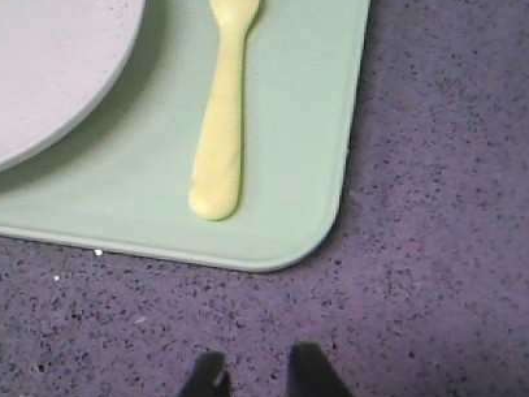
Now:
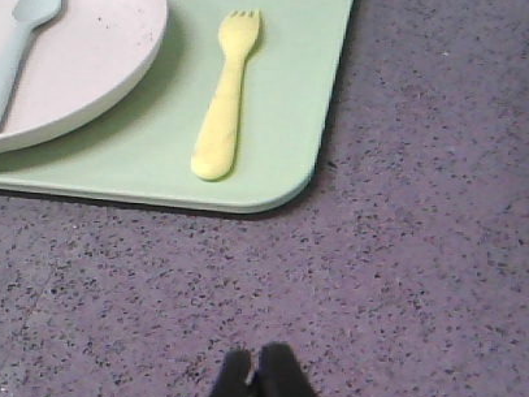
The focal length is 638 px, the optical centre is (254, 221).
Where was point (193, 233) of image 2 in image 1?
[196, 290]
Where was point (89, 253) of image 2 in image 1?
[77, 315]
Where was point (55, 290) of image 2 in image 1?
[42, 367]
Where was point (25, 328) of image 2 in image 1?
out of view
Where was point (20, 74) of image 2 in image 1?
out of view
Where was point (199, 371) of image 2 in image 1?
out of view
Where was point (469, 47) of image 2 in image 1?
[519, 20]
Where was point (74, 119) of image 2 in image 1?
[44, 141]
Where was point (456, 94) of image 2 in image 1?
[503, 93]
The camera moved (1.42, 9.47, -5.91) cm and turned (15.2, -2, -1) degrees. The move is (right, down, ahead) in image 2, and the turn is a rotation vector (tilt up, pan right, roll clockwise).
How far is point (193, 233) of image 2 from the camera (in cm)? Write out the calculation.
In image 1: (196, 290)
Lens distortion: small
With the camera's turn undone = (196, 290) rotated by (-15.2, 2, 1) degrees = (213, 469)
Shift in y = 469 - 233 = 236 px
Pixels from centre = 469 - 221 = 248 px
Depth = (focal length · move down - pixels from centre · move ahead) / shift = (638 · 9.47 - 248 · (-5.91)) / 236 = (6041.86 - (-1465.68)) / 236 = 7507.54 / 236 = 31.8 cm
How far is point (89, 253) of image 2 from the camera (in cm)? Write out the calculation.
In image 1: (77, 315)
Lens distortion: small
With the camera's turn undone = (77, 315) rotated by (-15.2, 2, 1) degrees = (85, 494)
Shift in y = 494 - 253 = 241 px
Pixels from centre = 494 - 221 = 273 px
Depth = (focal length · move down - pixels from centre · move ahead) / shift = (638 · 9.47 - 273 · (-5.91)) / 241 = (6041.86 - (-1613.43)) / 241 = 7655.29 / 241 = 31.8 cm
